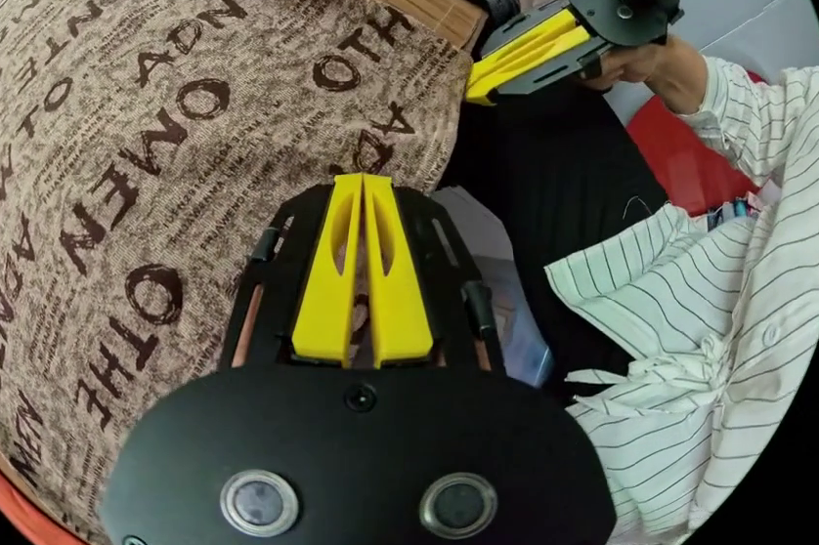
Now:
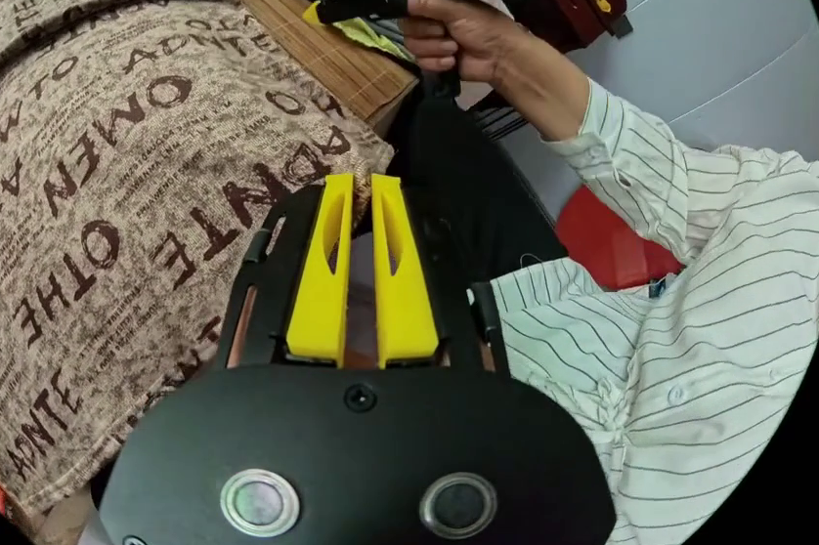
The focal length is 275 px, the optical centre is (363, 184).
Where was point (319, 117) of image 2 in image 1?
[377, 90]
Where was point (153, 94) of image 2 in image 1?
[187, 105]
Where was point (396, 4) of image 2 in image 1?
moved
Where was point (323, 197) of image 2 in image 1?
moved
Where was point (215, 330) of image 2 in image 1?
hidden
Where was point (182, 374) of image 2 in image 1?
hidden
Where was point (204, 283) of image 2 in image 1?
hidden
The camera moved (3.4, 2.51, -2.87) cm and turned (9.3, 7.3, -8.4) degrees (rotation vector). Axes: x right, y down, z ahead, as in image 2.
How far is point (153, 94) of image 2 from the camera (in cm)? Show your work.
Same point in image 1: (187, 105)
Lens distortion: too large to triangulate
Estimated depth ≈ 18.1 cm
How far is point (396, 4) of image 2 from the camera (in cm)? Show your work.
Same point in image 1: it moved, so can't triangulate
Estimated depth ≈ 19.1 cm
